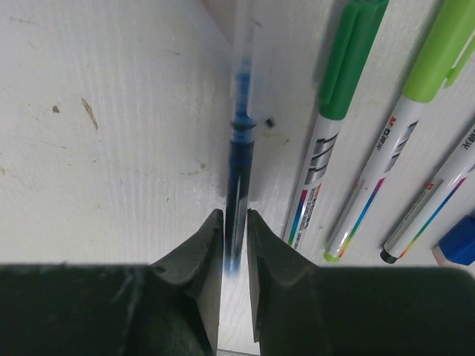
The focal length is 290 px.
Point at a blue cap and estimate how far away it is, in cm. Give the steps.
Position in the image: (457, 244)
Opposite edges: (456, 224), (456, 262)
Size in pixels = 262 - 224 = 38 px
Real size: about 2.0 cm
Depth = focal length * real size / size in pixels = 290 * 2.0 / 38 = 15.3 cm
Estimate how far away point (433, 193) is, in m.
0.131
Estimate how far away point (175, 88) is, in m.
0.120
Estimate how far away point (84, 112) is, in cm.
13.1
